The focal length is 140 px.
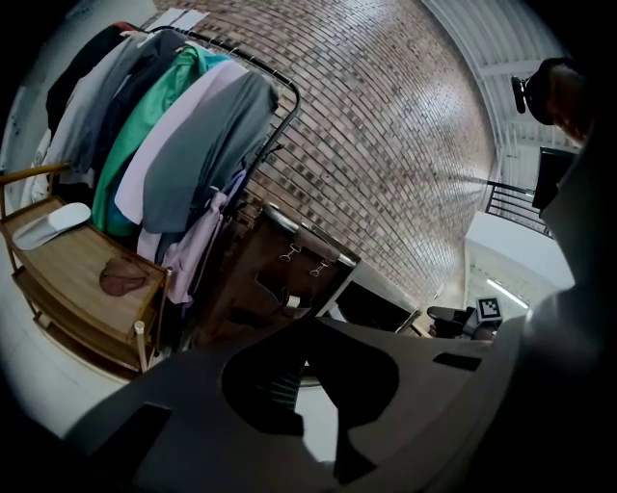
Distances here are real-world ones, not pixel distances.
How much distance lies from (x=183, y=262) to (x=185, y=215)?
0.197 meters

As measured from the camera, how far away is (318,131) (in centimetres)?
71.6

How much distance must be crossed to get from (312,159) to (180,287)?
2.908 feet

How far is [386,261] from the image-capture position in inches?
50.16

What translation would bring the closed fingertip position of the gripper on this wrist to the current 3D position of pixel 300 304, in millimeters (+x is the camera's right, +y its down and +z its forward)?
(-25, 133, 310)

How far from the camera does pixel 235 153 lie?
459 mm

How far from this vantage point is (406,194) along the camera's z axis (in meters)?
1.061

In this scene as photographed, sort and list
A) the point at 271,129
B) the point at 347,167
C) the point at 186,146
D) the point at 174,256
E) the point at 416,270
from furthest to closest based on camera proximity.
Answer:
the point at 416,270
the point at 347,167
the point at 271,129
the point at 174,256
the point at 186,146

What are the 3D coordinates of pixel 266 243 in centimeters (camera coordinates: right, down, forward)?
(-10.4, -0.1, 37.6)

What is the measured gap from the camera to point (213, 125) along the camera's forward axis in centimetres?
25.8

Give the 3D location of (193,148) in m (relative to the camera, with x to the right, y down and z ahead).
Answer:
(-0.267, -0.225, 0.257)

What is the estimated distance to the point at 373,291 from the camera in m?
0.530

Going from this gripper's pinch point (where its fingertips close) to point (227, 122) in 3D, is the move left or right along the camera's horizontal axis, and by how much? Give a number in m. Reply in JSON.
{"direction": "left", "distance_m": 0.232}

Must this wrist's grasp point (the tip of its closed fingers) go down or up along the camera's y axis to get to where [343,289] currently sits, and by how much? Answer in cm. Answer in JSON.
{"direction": "down", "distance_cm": 10.2}

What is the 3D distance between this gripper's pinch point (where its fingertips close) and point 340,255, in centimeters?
33.0

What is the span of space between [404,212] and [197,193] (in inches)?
56.22

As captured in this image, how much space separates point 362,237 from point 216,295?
1.011 metres

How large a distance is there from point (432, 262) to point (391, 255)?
0.985 m

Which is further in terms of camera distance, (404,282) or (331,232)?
(404,282)

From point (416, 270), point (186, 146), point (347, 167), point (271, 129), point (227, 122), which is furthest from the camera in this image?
point (416, 270)

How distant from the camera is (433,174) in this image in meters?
1.081

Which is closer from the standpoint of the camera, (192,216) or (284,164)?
(192,216)

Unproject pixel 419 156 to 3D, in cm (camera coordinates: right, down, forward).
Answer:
(99.4, -76.1, 96.3)

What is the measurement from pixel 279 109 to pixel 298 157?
0.972 feet

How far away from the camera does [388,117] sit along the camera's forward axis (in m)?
0.775

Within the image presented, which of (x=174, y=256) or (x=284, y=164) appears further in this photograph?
(x=284, y=164)

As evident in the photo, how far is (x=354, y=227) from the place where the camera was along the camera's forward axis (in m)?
1.023
